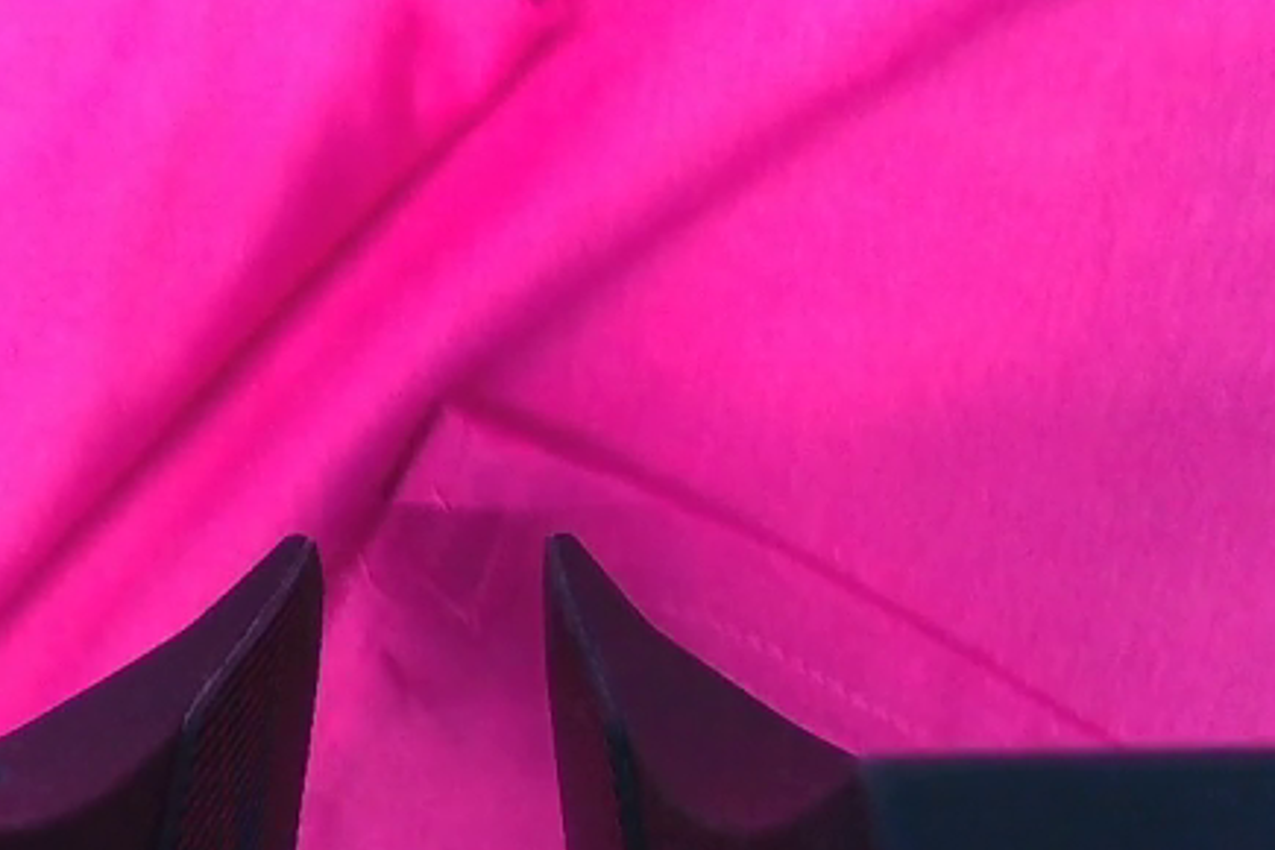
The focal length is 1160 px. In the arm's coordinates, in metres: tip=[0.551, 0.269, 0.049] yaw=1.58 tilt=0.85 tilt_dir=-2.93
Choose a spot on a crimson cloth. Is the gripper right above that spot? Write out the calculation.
Crimson cloth: pixel (408, 57)
Spot straight below the gripper: (466, 541)
Offset right in the picture ≈ -0.006 m
Offset up in the picture ≈ 0.069 m
Picture right, in the arm's axes = (cos(yaw), sin(yaw)) = (cos(1.58), sin(1.58)) = (-0.009, 1.000)
Picture up, in the arm's axes = (-sin(yaw), cos(yaw)) = (-1.000, -0.009)
Move = offset right × picture right + offset up × picture up = -0.006 × (-0.009, 1.000) + 0.069 × (-1.000, -0.009) = (-0.069, -0.007) m
New position = tip + move = (0.551, 0.269) + (-0.069, -0.007) = (0.482, 0.262) m
Length of the move = √((-0.069)² + (-0.007)²) = 0.069 m
Lined up (within 0.02 m)? 0.069 ≥ 0.02, so no
